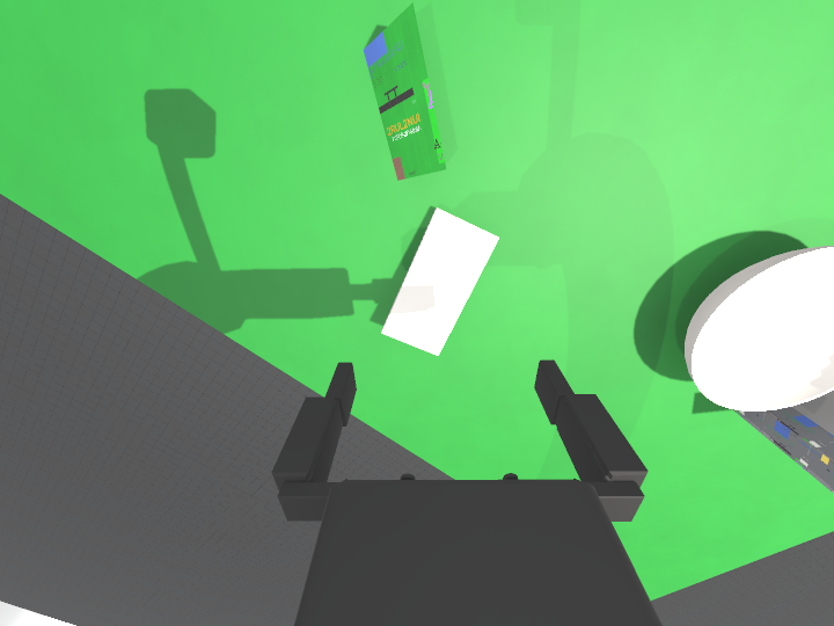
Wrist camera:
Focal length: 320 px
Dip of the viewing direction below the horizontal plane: 64 degrees
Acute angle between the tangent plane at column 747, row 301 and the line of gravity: 90 degrees
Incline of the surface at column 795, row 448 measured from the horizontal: 90 degrees
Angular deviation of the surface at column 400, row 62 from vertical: 40 degrees
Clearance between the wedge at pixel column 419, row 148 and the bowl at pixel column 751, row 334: 23.2 centimetres
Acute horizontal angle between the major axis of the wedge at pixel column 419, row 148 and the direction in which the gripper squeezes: 77 degrees
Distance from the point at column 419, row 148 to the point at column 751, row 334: 34.7 centimetres
